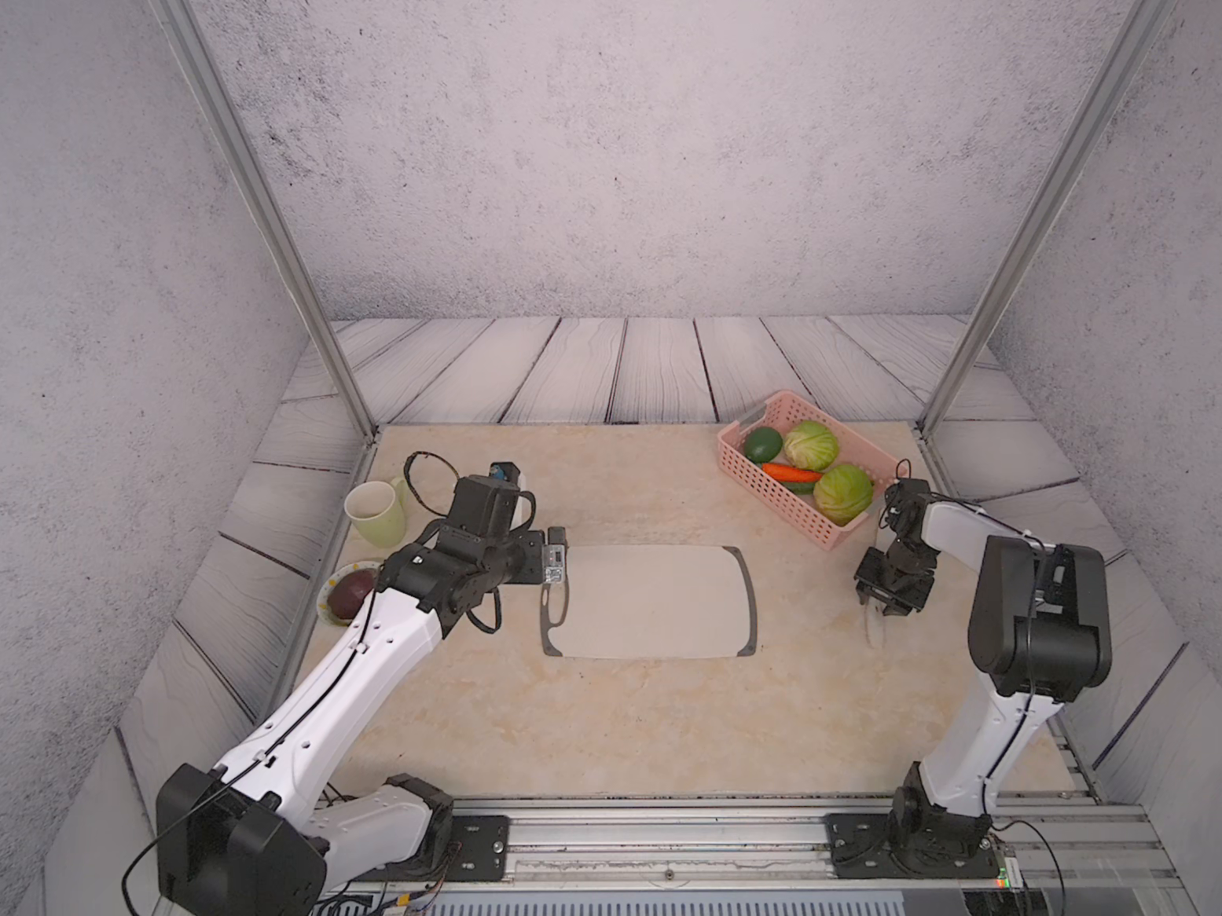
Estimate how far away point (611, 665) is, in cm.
90.7
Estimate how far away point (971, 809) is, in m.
0.624
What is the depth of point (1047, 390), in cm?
93.8
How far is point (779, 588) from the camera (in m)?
0.995
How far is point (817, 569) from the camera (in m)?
1.013
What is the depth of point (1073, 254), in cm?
88.2
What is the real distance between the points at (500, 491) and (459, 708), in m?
0.433
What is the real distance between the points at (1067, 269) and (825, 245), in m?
0.353
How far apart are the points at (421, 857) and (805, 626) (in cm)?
61.9
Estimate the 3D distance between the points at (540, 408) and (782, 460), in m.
0.503
